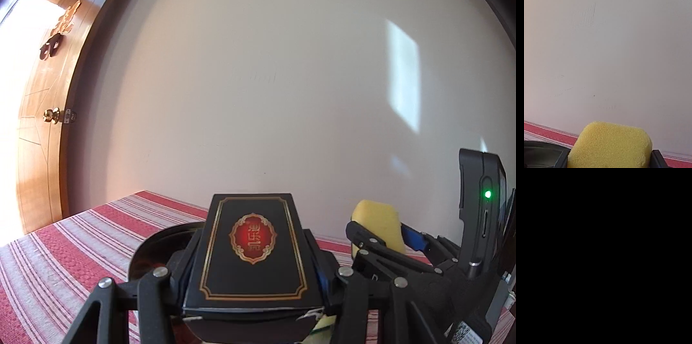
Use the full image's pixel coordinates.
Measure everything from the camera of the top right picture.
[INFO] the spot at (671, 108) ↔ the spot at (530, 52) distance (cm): 49.8
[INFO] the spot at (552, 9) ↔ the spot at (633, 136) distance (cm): 51.8
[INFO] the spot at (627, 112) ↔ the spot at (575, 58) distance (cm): 21.8
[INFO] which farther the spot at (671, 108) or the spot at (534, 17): spot at (534, 17)
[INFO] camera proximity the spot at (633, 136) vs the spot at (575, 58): spot at (633, 136)
